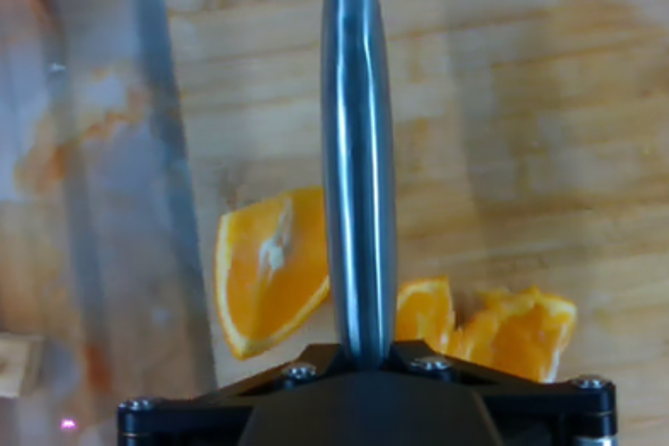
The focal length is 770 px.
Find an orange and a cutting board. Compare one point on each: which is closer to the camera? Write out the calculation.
Orange: at (271, 239), depth ≈ 27.1 cm
Cutting board: at (652, 164), depth ≈ 31.2 cm
Compare the depths: 27.1 < 31.2
Closer: orange
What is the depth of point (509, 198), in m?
0.309
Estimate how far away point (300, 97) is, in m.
0.308
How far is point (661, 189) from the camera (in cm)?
31.2
